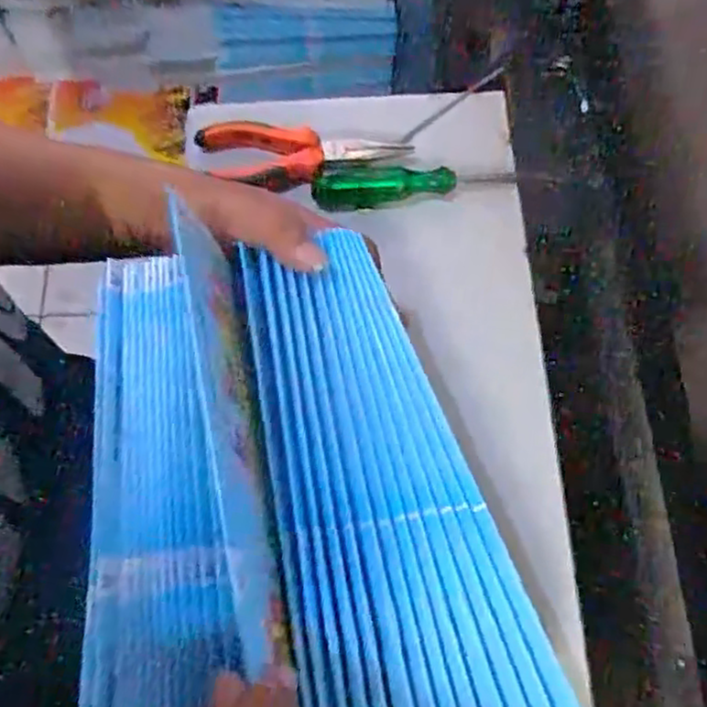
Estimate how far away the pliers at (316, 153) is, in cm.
50.8
